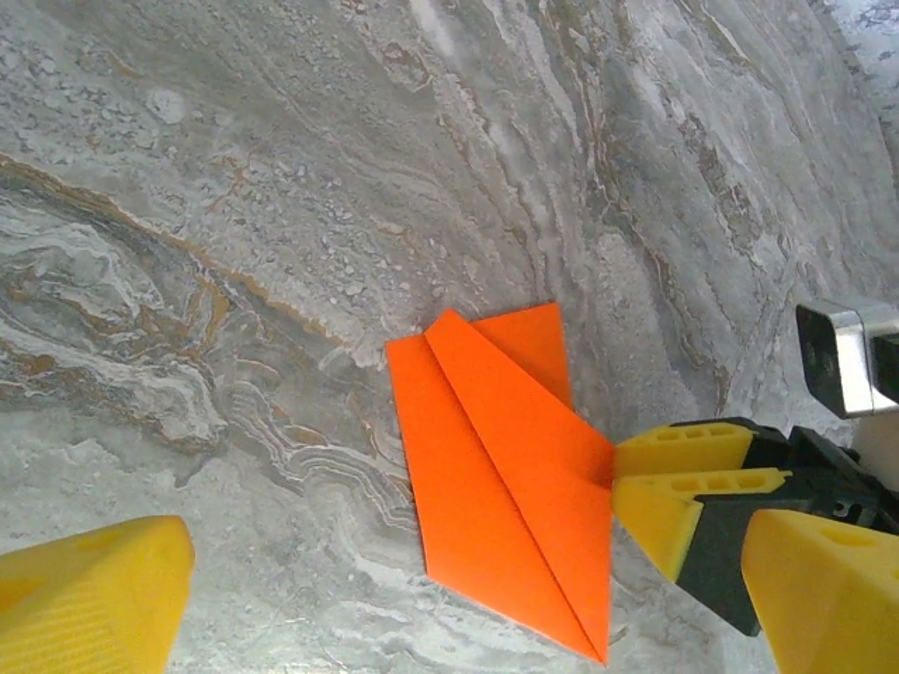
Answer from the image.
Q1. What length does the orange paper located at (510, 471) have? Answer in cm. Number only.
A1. 15.5

